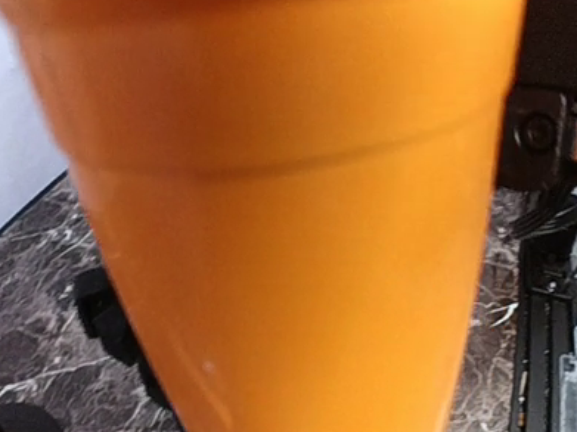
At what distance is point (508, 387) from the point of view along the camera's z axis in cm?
49.1

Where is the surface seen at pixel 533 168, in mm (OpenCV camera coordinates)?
(46, -9, 88)

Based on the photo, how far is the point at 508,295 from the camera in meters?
0.60

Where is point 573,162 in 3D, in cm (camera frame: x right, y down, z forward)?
(5.7, -1.1, 9.0)

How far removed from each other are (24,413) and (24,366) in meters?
0.07

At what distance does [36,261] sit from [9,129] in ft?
0.67

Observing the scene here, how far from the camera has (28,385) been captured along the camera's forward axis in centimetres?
47.4

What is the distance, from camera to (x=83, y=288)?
170 mm

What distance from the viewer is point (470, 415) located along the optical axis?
465mm

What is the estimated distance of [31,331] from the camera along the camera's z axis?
53.2 cm

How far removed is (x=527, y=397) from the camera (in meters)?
0.48

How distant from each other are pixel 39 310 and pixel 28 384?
10.5 cm

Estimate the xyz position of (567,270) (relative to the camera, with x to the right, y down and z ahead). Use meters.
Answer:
(0.383, 0.073, 0.621)

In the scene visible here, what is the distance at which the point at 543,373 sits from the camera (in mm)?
502

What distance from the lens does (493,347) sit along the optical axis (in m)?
0.53
